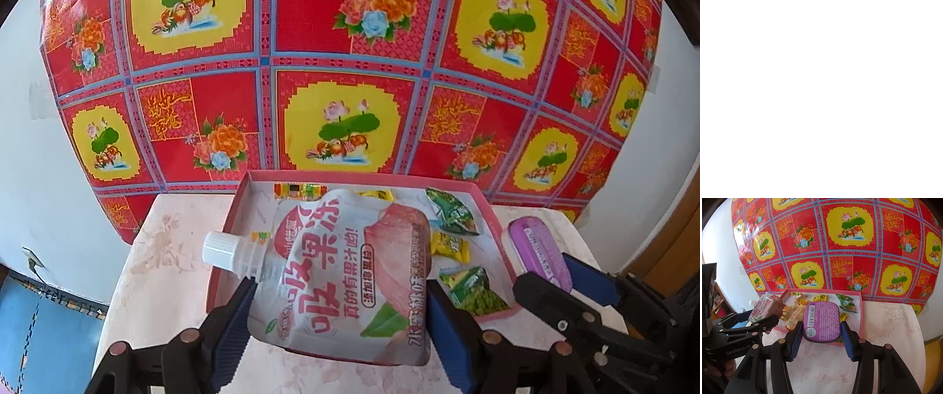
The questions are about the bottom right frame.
The distance of the flat purple tin seen at (822, 321) from the spot at pixel (768, 265) is about thirty-two centimetres.
In this photo, of the spot at pixel (768, 265) and the flat purple tin seen at (822, 321), the one closer to the camera is the flat purple tin seen at (822, 321).
Relative to the camera, the spot at pixel (875, 237) sits at a depth of sixteen centimetres.
The z-distance from the camera to the spot at pixel (798, 258) is twenty-six centimetres.
